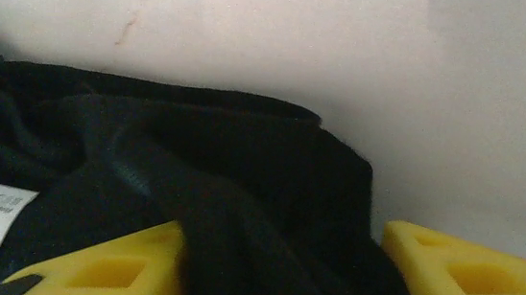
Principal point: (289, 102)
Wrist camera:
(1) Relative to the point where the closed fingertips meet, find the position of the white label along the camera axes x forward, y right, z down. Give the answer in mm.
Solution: 18, -87, -4
